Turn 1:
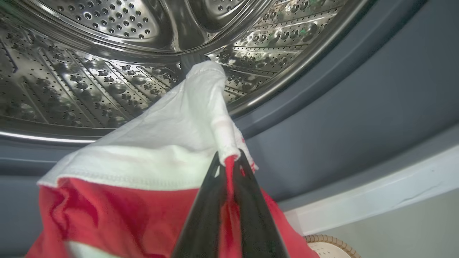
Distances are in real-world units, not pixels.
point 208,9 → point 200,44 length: 0.072 m
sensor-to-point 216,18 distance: 0.368 m
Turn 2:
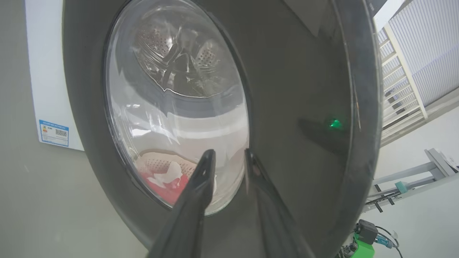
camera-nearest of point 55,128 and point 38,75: Point 38,75
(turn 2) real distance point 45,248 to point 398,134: 2.935 m
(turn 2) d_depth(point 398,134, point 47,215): 1.532 m
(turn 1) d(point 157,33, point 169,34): 0.024 m
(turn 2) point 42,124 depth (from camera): 0.470 m
